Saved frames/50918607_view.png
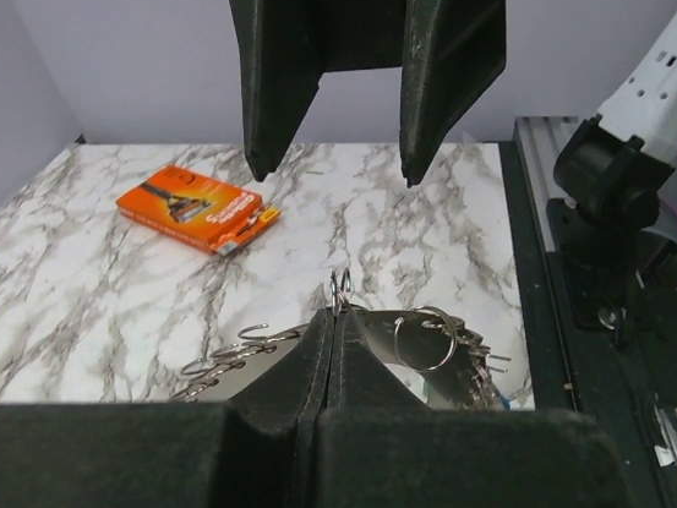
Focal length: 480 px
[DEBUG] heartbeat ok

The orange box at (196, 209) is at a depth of 0.615 metres.
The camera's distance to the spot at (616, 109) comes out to 0.401 metres.
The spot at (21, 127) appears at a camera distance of 0.749 metres.
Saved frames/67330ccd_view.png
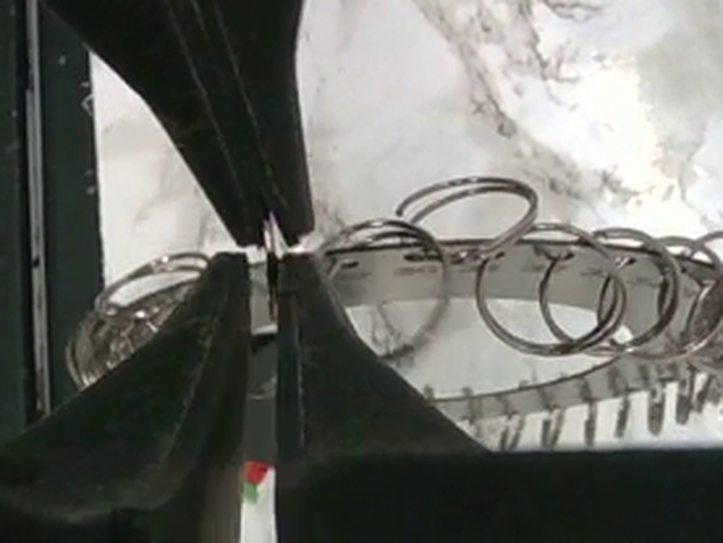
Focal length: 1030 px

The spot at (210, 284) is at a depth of 0.129 metres.
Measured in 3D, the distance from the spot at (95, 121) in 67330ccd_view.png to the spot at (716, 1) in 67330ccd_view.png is 0.261 metres.
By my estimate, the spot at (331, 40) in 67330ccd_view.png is 0.424 metres from the camera.
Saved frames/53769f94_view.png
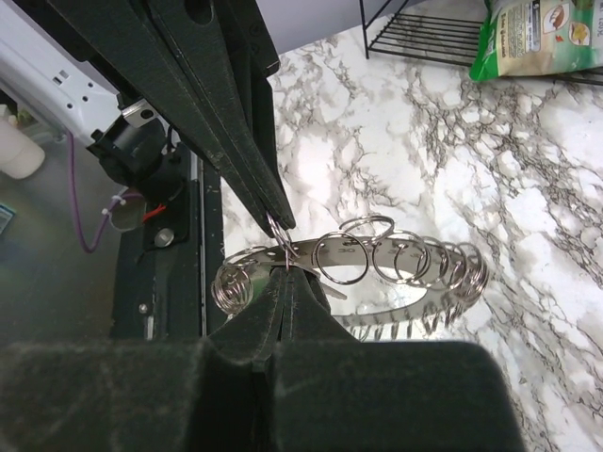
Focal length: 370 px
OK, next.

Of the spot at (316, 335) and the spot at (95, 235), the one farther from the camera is the spot at (95, 235).
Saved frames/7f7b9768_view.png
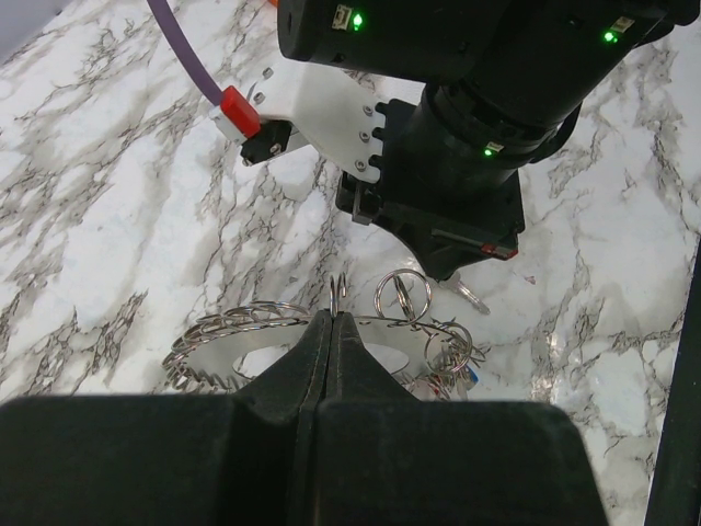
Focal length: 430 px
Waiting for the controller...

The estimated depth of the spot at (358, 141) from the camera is 0.210 metres.
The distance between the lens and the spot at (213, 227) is 0.363 metres.
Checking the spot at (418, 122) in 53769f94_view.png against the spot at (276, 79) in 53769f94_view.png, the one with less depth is the spot at (418, 122) in 53769f94_view.png.
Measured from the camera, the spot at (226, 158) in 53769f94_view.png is 0.132 metres away.
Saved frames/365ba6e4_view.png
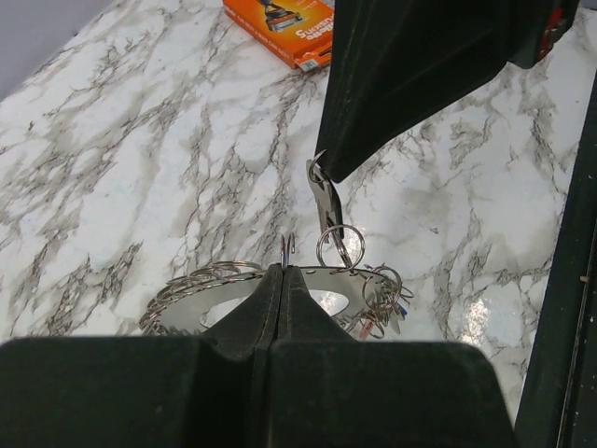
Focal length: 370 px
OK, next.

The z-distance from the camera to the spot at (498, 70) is 0.140 metres.
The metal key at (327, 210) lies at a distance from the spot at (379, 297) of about 0.055 metres.
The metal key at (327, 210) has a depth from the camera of 0.173 metres.
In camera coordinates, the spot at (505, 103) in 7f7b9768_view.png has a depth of 0.160 metres.
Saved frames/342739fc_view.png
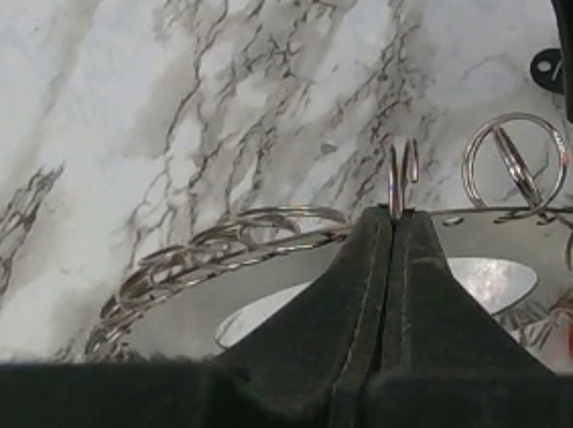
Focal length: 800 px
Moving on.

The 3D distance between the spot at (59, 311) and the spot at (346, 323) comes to 0.271 metres.
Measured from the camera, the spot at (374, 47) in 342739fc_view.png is 0.358 metres away.
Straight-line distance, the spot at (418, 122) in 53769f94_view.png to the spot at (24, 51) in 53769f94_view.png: 0.467 metres.
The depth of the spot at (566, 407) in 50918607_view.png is 0.394 metres.
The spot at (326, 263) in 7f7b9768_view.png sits 0.343 metres from the camera.
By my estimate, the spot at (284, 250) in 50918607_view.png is 0.572 metres from the camera.
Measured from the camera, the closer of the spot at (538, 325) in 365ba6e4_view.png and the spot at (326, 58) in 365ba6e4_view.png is the spot at (538, 325) in 365ba6e4_view.png.
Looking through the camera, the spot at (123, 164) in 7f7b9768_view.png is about 0.399 metres away.
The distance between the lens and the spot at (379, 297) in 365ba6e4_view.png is 0.189 metres.
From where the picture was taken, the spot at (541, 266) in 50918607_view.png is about 0.516 metres away.
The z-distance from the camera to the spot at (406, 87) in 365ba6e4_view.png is 0.136 metres.
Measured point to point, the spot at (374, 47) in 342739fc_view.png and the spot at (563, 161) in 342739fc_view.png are 0.102 metres apart.
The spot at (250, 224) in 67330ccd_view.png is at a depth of 0.147 metres.
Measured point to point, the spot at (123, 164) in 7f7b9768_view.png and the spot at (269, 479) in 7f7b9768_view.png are 0.422 metres apart.
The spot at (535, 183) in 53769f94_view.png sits 0.415 metres from the camera.
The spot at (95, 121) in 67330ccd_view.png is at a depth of 0.447 metres.
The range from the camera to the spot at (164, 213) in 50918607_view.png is 0.615 metres.
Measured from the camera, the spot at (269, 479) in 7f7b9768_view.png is 0.052 metres away.
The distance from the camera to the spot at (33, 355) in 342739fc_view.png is 0.342 metres.
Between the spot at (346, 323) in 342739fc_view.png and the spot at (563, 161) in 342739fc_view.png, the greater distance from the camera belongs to the spot at (563, 161) in 342739fc_view.png.
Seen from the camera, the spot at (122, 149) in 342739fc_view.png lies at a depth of 0.368 metres.
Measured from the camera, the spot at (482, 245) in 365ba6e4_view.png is 0.352 metres away.
